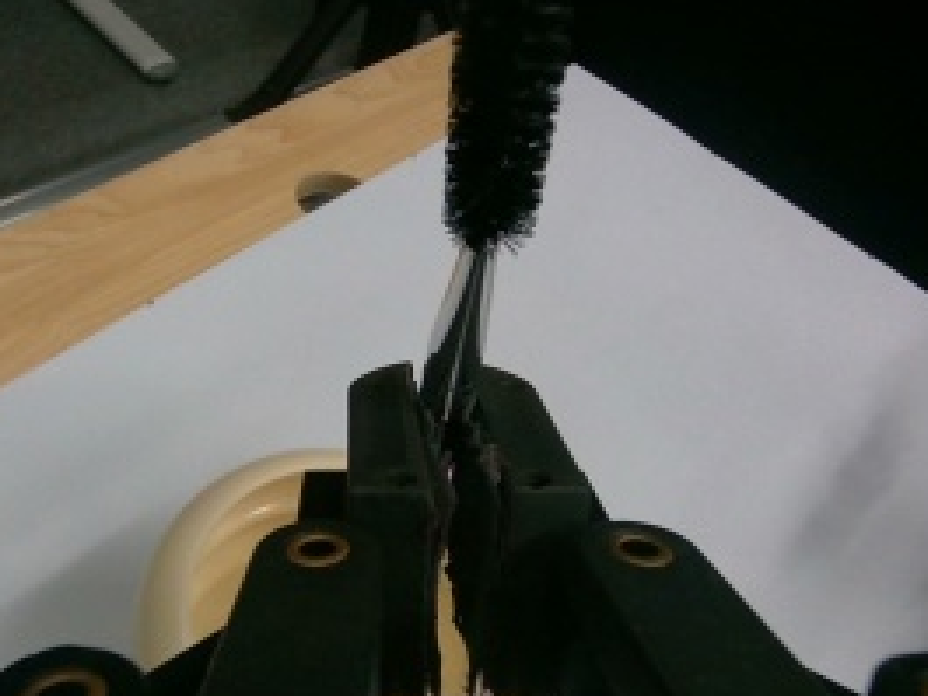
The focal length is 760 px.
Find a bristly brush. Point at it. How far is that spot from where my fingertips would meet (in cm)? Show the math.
Where the fingertips would meet: at (429, 456), depth ≈ 11.4 cm
Bristly brush: at (499, 106), depth ≈ 8.2 cm
Forward = object depth − fingertip depth = 8.2 − 11.4 = -3.2 cm
Right of the fingertips ≈ 0.5 cm
Down from the fingertips ≈ -4.0 cm
Total distance = √(forward² + right² + down²) = √((-3.2)² + 0.5² + (-4.0)²) = 5.1 cm
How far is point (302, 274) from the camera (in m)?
0.389
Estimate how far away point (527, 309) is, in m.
0.410
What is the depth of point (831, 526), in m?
0.371
